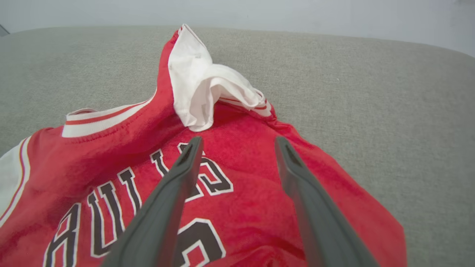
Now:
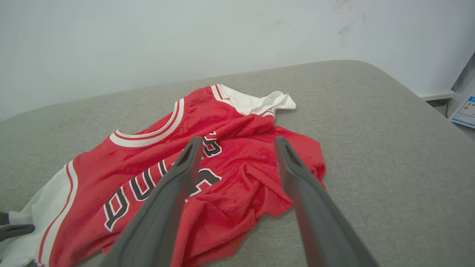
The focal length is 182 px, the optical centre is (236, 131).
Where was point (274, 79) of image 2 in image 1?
[345, 60]
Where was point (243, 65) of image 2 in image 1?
[297, 17]
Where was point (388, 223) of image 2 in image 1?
out of view
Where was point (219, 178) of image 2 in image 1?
[223, 250]
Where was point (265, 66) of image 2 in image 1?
[327, 26]
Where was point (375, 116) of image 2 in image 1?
out of view
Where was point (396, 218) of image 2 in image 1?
out of view
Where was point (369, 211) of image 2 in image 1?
out of view
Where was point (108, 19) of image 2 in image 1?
out of view
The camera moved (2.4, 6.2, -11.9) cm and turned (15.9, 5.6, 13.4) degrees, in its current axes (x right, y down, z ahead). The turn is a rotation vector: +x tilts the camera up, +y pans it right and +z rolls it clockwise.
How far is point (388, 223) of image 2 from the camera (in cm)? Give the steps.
Same point in image 1: out of view, so can't triangulate
Estimated depth ≈ 16.8 cm
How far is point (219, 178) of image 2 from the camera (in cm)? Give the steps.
Same point in image 1: (223, 250)
Lens distortion: small
Without the rotation = (223, 250) rotated by (-15.9, -5.6, -13.4) degrees = (242, 344)
Shift in y = 344 − 178 = 166 px
Pixels from centre = 344 − 131 = 213 px
Depth = (focal length × move down − pixels from centre × move ahead) ÷ shift = (182 × 6.2 − 213 × (-11.9)) ÷ 166 = (1128.4 − (-2534.7)) ÷ 166 = 3663.1 ÷ 166 = 22.1 cm
